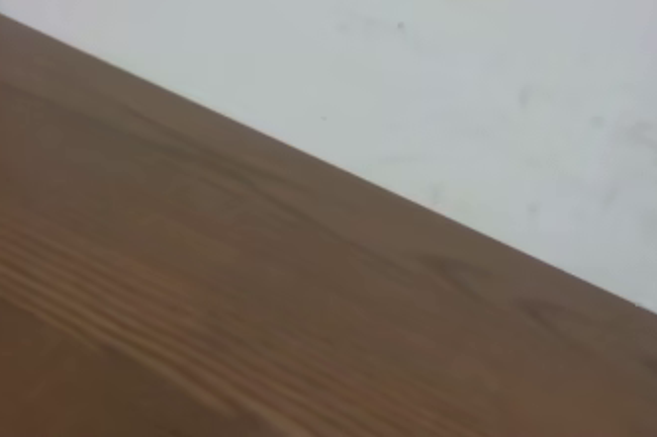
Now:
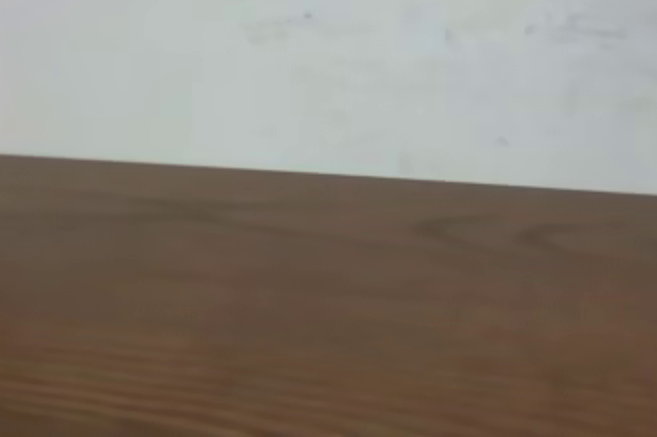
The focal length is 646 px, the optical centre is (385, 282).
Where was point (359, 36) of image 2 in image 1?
[440, 64]
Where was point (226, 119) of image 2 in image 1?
[285, 90]
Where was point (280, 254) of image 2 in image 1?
[296, 238]
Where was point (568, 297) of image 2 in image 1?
[551, 379]
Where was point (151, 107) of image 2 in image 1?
[217, 51]
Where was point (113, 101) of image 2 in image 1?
[183, 31]
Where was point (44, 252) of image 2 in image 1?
[69, 150]
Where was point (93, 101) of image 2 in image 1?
[164, 24]
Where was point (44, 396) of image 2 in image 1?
[33, 293]
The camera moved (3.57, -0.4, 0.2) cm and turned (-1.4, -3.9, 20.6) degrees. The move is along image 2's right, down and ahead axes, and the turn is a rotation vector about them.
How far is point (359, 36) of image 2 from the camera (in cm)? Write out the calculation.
In image 1: (440, 64)
Lens distortion: small
With the camera's turn undone = (440, 64) rotated by (1.4, 3.9, -20.6) degrees = (400, 32)
Disparity in x = 400 − 359 = 41 px
Pixels from centre = 400 − 385 = 15 px
Depth = (focal length × move right − pixels from centre × move ahead) ÷ disparity = (646 × 3.57 − 15 × 0.2) ÷ 41 = (2306.22 − 3) ÷ 41 = 2303.22 ÷ 41 = 56.2 cm
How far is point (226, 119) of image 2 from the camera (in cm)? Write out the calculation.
In image 1: (285, 90)
Lens distortion: small
With the camera's turn undone = (285, 90) rotated by (1.4, 3.9, -20.6) degrees = (265, 115)
Disparity in x = 265 − 226 = 39 px
Pixels from centre = 265 − 385 = -120 px
Depth = (focal length × move right − pixels from centre × move ahead) ÷ disparity = (646 × 3.57 − (-120) × 0.2) ÷ 39 = (2306.22 − (-24)) ÷ 39 = 2330.22 ÷ 39 = 59.7 cm
